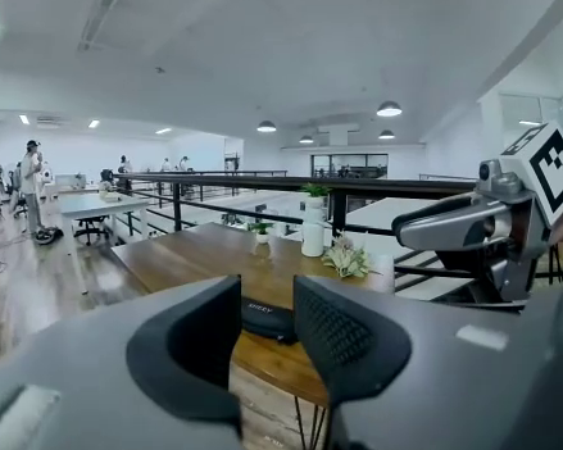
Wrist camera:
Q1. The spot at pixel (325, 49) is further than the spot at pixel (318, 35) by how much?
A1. ~0.37 metres.

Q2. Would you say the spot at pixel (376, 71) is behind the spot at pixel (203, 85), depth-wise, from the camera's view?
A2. No.

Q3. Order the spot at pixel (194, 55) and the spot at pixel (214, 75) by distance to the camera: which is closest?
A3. The spot at pixel (194, 55).

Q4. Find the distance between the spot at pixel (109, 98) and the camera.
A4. ~2.31 metres.

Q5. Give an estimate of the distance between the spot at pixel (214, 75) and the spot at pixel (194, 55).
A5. ~0.81 metres.

